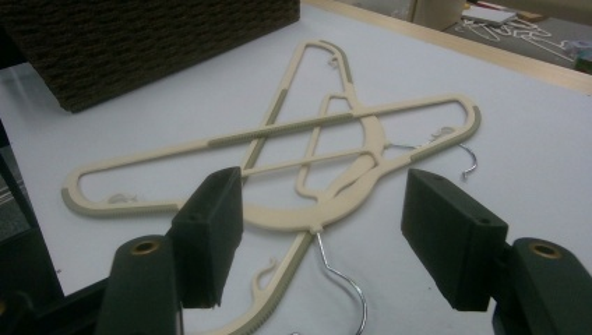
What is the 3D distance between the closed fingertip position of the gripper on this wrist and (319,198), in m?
0.141

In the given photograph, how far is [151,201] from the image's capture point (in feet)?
0.826

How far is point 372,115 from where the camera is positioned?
1.068 ft

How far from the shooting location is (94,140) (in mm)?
321

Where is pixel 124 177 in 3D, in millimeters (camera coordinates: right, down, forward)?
(-159, 10, 281)

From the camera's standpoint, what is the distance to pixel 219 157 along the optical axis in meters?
0.293

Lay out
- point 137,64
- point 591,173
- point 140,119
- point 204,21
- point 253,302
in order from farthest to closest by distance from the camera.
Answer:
1. point 204,21
2. point 137,64
3. point 140,119
4. point 591,173
5. point 253,302

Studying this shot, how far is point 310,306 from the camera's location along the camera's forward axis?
0.194 meters

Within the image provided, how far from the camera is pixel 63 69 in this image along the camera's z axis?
0.330m

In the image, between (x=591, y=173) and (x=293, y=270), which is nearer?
(x=293, y=270)

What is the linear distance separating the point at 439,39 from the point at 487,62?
0.375 ft

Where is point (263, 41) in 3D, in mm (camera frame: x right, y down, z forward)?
(-50, -195, 468)

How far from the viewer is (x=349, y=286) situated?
0.202 m

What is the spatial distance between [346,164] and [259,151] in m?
0.085

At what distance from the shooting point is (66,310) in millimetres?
61

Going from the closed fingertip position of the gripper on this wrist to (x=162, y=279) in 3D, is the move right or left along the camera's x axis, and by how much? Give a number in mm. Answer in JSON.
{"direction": "left", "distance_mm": 34}

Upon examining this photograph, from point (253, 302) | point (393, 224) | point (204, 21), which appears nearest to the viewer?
point (253, 302)

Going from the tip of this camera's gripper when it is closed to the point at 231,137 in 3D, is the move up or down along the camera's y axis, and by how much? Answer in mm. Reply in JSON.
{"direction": "up", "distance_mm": 37}

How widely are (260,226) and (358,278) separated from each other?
0.266ft

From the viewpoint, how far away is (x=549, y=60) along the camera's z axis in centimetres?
160.8

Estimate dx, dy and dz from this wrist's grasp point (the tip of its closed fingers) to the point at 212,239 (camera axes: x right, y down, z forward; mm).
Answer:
(-29, 11, -40)

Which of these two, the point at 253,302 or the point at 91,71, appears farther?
the point at 91,71

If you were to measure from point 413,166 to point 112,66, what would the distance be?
1.161 feet

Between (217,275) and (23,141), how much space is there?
1.238 feet

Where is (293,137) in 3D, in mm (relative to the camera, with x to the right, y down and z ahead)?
(-2, -30, 309)

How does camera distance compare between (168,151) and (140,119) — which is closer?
(168,151)

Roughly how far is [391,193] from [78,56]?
36.0 cm
